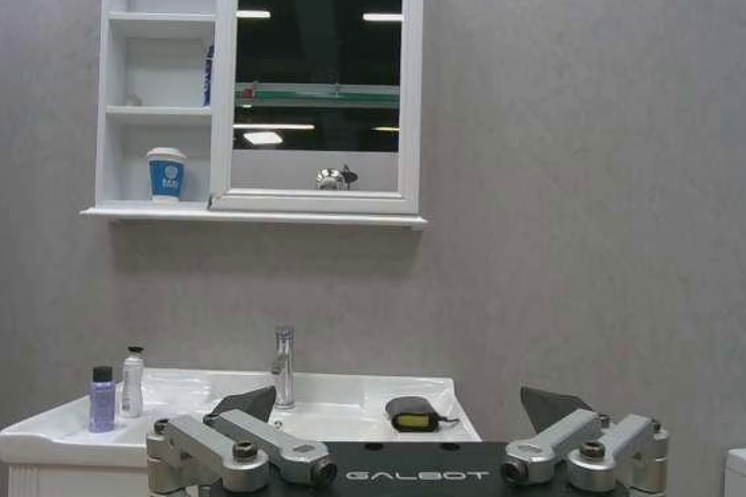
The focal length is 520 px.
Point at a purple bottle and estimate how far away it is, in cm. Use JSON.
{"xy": [102, 392], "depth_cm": 98.0}
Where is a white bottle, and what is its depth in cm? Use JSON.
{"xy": [134, 363], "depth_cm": 109.2}
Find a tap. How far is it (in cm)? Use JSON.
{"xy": [281, 366], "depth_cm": 112.0}
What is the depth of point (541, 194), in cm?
129.0
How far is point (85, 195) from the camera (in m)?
1.32
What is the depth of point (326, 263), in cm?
130.1
